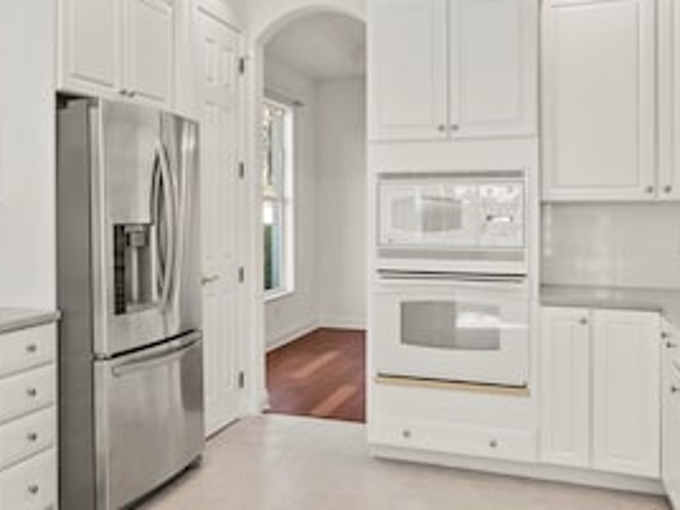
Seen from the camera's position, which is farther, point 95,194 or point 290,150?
point 290,150

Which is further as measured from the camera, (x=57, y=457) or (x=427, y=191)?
(x=427, y=191)

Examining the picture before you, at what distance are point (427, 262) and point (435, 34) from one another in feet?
3.56

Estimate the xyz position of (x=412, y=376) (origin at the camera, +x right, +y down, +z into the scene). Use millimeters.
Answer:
(321, 568, 3800)

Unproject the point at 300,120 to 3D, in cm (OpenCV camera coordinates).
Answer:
(-42, -134, 757)

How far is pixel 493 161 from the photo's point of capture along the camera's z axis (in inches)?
145

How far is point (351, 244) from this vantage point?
315 inches

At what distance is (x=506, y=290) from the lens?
365 cm

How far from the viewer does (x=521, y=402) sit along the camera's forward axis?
365 cm

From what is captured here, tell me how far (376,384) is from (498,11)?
72.9 inches

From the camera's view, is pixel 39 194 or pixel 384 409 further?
pixel 384 409

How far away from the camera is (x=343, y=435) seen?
4372mm

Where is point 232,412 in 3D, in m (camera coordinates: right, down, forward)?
(-0.64, 0.90, 4.51)

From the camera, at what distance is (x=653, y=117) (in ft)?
12.0

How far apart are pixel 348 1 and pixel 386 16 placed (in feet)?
2.56

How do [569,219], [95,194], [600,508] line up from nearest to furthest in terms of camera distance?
[95,194], [600,508], [569,219]

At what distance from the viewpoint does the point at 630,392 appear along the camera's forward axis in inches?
139

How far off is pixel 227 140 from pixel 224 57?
48 centimetres

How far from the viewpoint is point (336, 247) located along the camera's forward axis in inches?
317

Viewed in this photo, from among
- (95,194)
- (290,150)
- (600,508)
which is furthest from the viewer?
(290,150)

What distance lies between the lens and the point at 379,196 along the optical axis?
12.6 feet

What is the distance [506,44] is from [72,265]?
2.18 meters

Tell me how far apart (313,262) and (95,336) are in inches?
199
